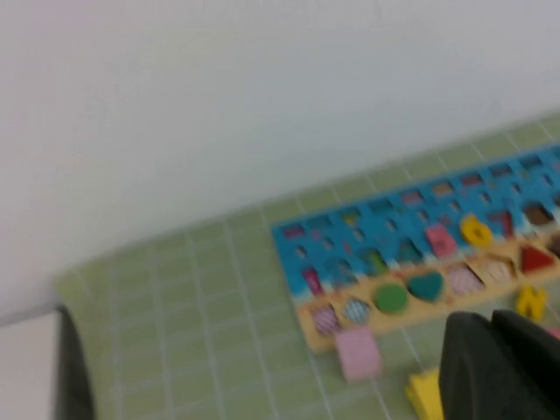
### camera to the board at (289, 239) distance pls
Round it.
Approximately 0.64 m.

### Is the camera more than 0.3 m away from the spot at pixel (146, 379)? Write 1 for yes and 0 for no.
1

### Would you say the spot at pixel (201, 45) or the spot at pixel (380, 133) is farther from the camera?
The spot at pixel (380, 133).

